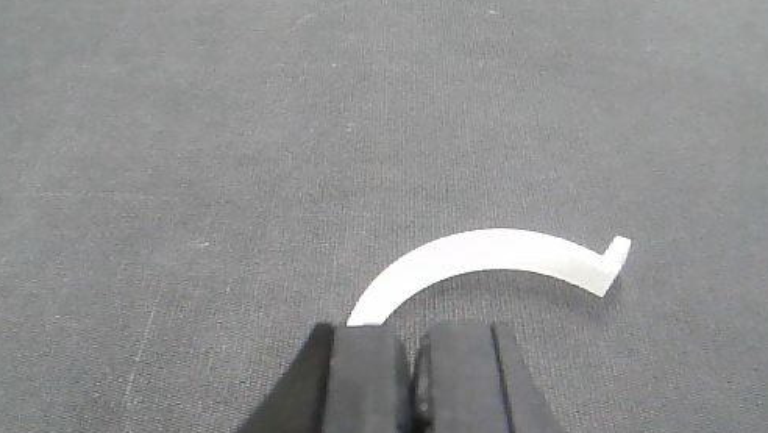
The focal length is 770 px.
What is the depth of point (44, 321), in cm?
38.3
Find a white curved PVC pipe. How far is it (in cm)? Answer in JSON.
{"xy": [444, 258], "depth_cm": 39.6}
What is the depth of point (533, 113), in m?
0.513
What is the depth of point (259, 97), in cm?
52.5
